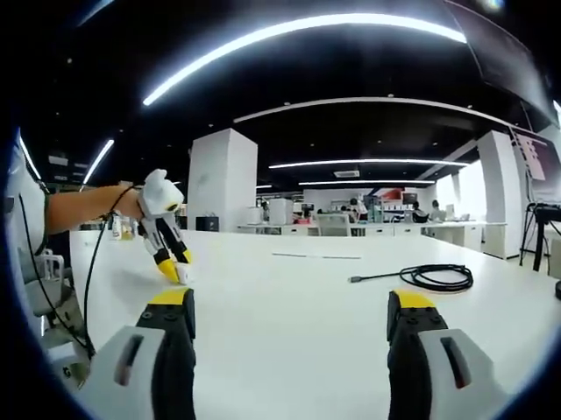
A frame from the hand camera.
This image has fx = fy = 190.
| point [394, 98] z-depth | 2.113 metres |
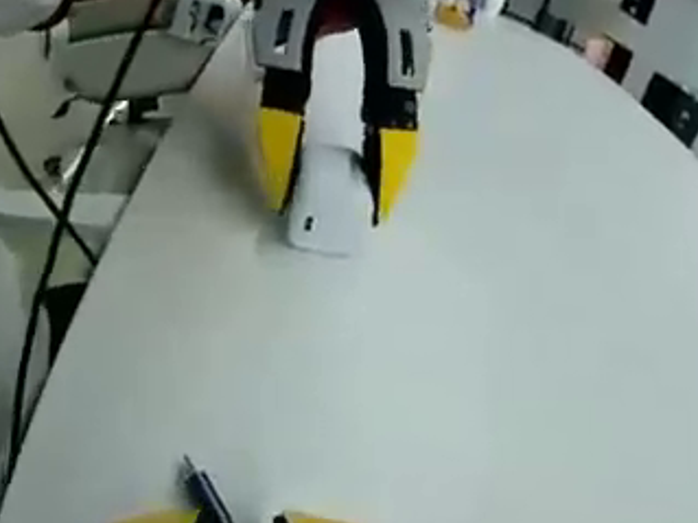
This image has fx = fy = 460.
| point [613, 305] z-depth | 0.283 metres |
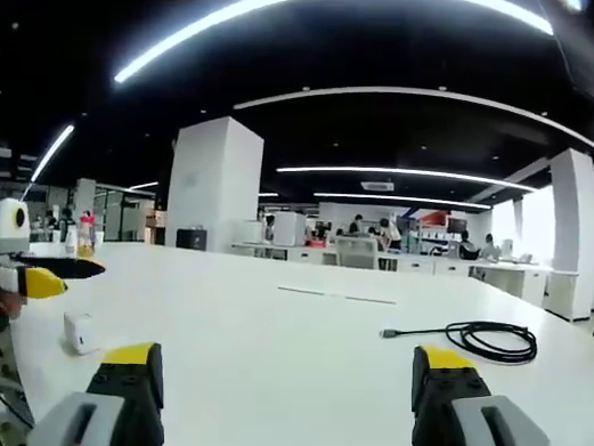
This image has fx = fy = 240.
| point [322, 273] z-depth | 0.896 metres |
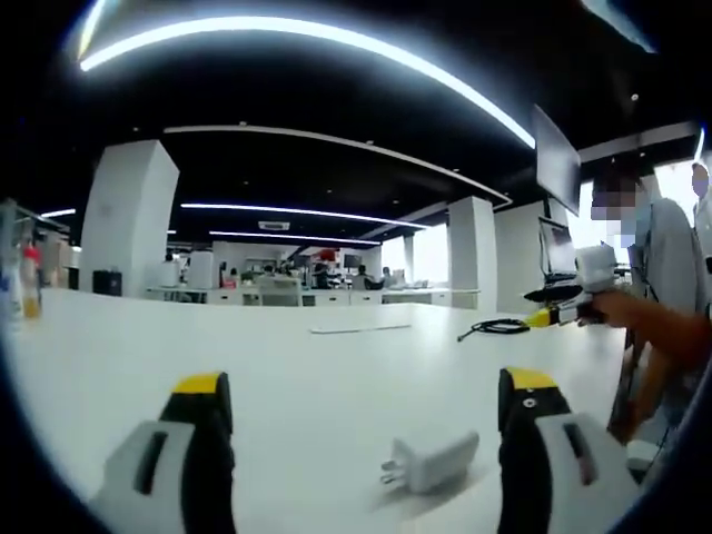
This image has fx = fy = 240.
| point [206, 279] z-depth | 2.104 metres |
